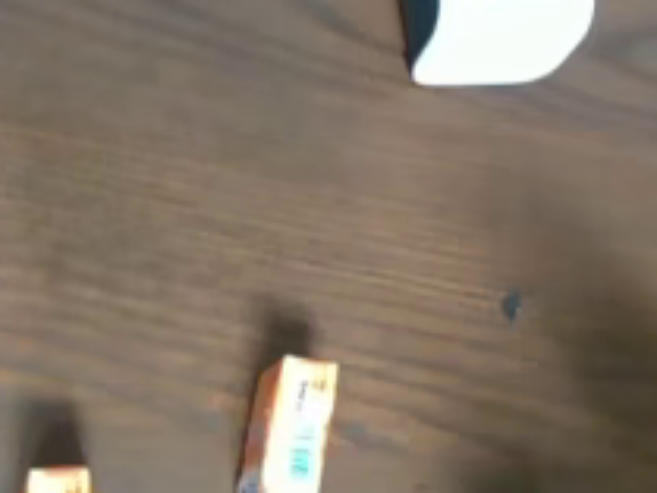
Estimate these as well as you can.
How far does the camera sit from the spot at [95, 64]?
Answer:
515 mm
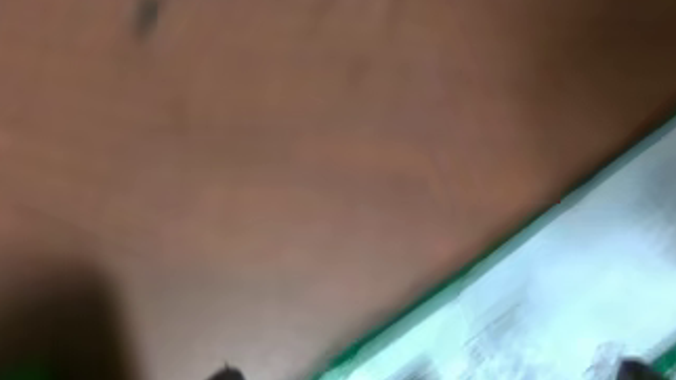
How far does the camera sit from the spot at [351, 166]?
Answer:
221 mm
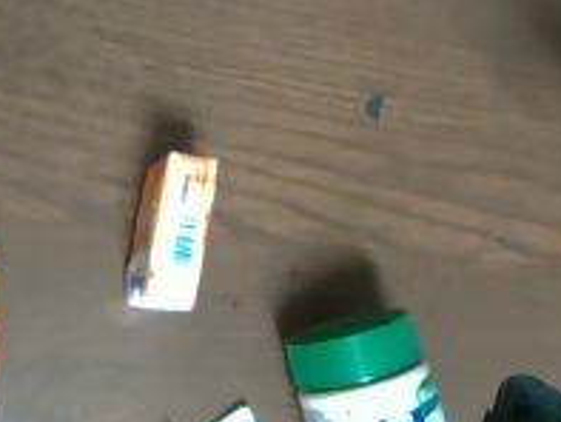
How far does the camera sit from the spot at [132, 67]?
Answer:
504 mm
